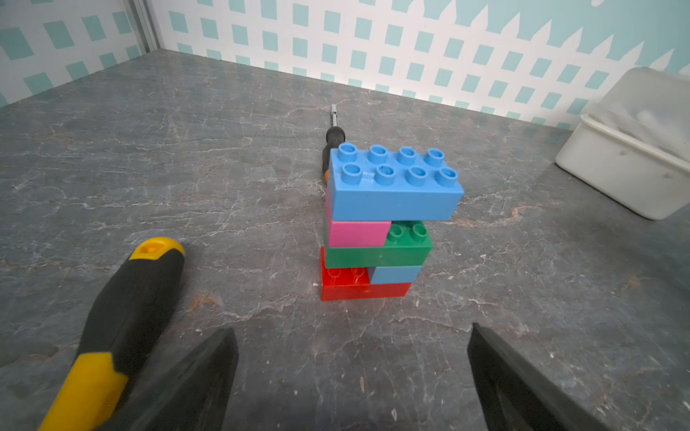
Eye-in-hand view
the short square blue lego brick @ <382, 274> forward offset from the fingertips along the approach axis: 2 in
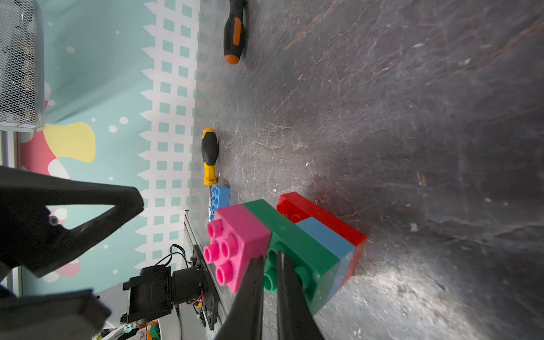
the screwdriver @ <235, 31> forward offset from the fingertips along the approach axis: 11 in
